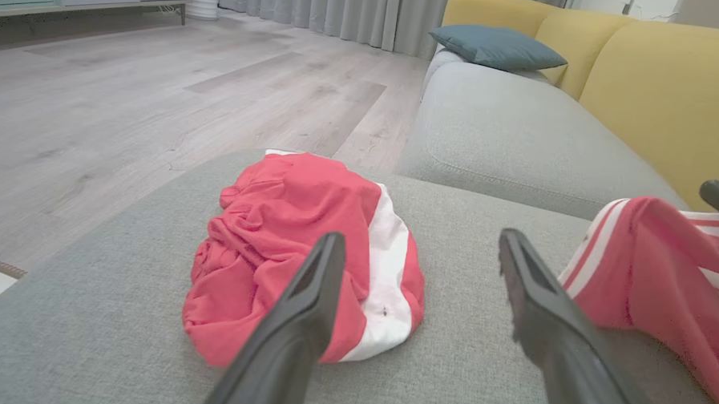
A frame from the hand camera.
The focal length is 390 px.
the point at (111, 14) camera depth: 2.7 m
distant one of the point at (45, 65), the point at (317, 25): the point at (317, 25)
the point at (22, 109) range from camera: 1.3 m
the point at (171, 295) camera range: 0.3 m
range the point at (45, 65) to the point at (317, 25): 2.4 m
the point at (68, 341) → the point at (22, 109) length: 1.4 m
